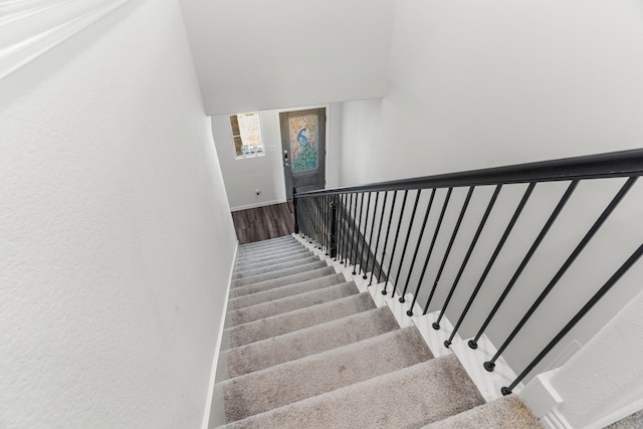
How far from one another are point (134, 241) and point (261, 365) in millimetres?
1115

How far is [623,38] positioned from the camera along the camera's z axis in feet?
3.63

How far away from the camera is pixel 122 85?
33.5 inches

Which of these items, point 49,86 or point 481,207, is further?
point 481,207

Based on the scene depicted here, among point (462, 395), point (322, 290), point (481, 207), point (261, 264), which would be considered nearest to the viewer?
point (462, 395)

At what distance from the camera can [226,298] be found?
7.20 feet

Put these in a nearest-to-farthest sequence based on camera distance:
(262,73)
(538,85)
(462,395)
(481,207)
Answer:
(462,395) → (538,85) → (481,207) → (262,73)

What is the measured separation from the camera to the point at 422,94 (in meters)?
2.48

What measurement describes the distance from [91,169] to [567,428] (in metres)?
1.36

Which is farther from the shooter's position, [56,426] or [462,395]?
[462,395]

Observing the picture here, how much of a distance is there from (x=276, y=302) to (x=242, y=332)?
378mm

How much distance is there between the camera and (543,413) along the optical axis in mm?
877

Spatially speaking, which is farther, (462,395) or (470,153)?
(470,153)

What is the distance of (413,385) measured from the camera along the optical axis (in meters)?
1.15

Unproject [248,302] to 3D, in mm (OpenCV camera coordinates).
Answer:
(-602, 730, 2457)

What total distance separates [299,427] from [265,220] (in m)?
4.78

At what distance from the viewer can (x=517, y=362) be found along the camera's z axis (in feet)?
5.74

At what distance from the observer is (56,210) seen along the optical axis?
19.9 inches

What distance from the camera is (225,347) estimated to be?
5.69ft

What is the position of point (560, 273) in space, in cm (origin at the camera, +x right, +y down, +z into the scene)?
(67, 17, 83)

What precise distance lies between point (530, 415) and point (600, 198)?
3.00 feet

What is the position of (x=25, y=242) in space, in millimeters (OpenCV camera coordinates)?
(-432, 41, 435)

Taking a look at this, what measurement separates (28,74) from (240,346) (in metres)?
1.72
